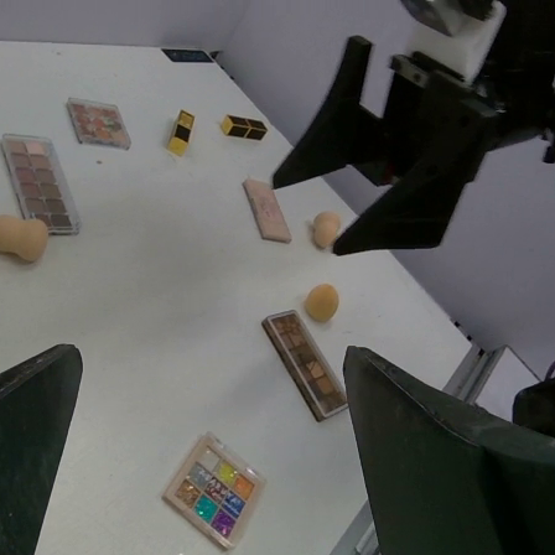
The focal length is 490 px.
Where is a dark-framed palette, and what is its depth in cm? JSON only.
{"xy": [306, 363], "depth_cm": 55.3}
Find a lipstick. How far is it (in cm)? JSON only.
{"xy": [179, 131], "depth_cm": 65.6}
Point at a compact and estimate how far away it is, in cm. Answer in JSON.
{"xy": [242, 125], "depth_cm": 75.5}
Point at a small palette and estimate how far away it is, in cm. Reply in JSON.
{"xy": [99, 122], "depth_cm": 61.2}
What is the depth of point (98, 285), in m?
0.478
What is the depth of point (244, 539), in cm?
40.6
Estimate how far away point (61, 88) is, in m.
0.617
